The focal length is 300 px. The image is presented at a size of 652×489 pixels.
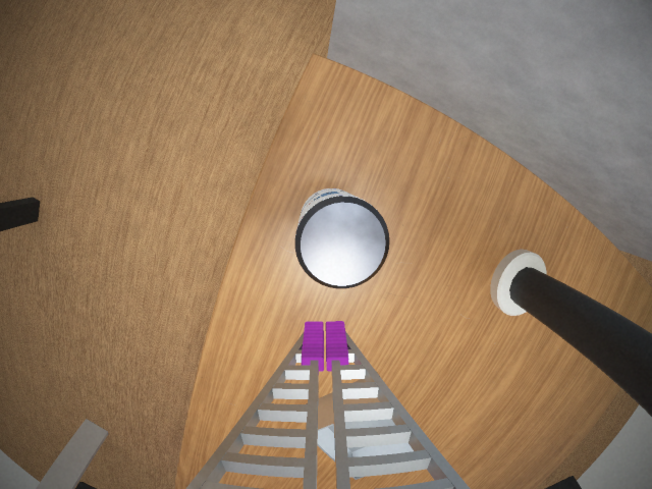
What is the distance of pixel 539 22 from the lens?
0.560ft

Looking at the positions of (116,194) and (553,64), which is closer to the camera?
(553,64)

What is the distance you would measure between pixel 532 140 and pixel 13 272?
7.940 ft

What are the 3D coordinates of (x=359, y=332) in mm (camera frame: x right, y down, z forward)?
(40, 108, 353)

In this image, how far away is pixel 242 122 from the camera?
1.051 meters

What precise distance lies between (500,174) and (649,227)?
0.479 metres

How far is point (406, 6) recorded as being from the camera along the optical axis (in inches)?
9.94

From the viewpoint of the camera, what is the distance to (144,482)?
155.2cm

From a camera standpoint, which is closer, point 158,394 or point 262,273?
point 262,273

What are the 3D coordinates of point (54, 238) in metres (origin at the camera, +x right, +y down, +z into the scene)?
(-1.402, -0.029, 1.095)

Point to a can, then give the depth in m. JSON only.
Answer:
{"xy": [340, 239], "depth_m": 0.200}

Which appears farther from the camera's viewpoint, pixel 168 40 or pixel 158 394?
pixel 158 394

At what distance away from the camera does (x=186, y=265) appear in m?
1.167

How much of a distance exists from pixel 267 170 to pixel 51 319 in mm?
1864

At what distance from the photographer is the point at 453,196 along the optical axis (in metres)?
0.320

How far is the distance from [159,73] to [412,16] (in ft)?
3.780

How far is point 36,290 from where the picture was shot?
1.150 m

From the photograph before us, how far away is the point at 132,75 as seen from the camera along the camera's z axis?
0.961 meters
